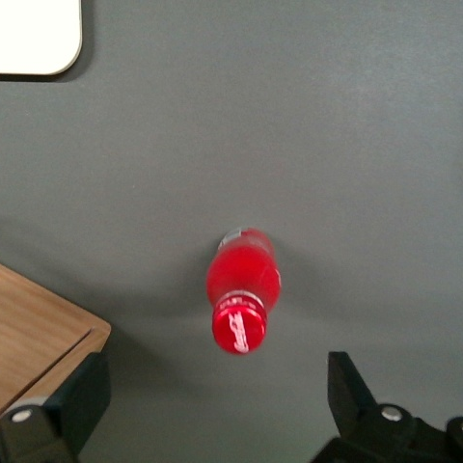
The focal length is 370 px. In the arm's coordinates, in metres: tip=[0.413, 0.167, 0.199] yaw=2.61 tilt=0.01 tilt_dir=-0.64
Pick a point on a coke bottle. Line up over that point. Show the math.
Coke bottle: pixel (243, 280)
Spot straight below the gripper: (217, 341)
Offset right in the picture ≈ 0.012 m
Offset up in the picture ≈ 0.017 m
Picture right, in the arm's axes = (cos(yaw), sin(yaw)) = (cos(2.61), sin(2.61)) = (-0.862, 0.507)
Picture up, in the arm's axes = (-sin(yaw), cos(yaw)) = (-0.507, -0.862)
Move = offset right × picture right + offset up × picture up = 0.012 × (-0.862, 0.507) + 0.017 × (-0.507, -0.862) = (-0.019, -0.009) m
Target = tip + move = (0.413, 0.167) + (-0.019, -0.009) = (0.394, 0.158) m
Length of the move = √((-0.019)² + (-0.009)²) = 0.021 m
Already lined up (within 0.02 m)? 0.021 ≥ 0.02, so no
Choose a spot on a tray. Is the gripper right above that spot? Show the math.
Tray: pixel (2, 39)
Spot straight below the gripper: (217, 341)
Offset right in the picture ≈ -0.203 m
Offset up in the picture ≈ 0.209 m
Picture right, in the arm's axes = (cos(yaw), sin(yaw)) = (cos(2.61), sin(2.61)) = (-0.862, 0.507)
Picture up, in the arm's axes = (-sin(yaw), cos(yaw)) = (-0.507, -0.862)
Move = offset right × picture right + offset up × picture up = -0.203 × (-0.862, 0.507) + 0.209 × (-0.507, -0.862) = (0.069, -0.283) m
Target = tip + move = (0.413, 0.167) + (0.069, -0.283) = (0.482, -0.116) m
Length of the move = √(0.069² + (-0.283)²) = 0.291 m
Lined up (within 0.02 m)? 0.291 ≥ 0.02, so no
